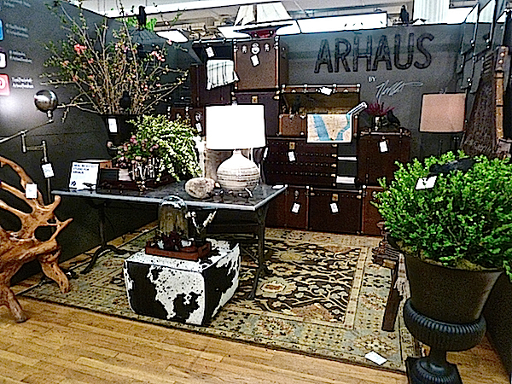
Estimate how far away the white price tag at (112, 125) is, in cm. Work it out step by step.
Edge pixels: (111, 117), (113, 133)
Real size ≈ 13.7 cm
Size in pixels = √((113 - 111)² + (133 - 117)²) = 16 px
Focal length ≈ 370 px
Depth = focal length · real size / size in pixels = 370 · 13.7 / 16 = 316.8 cm
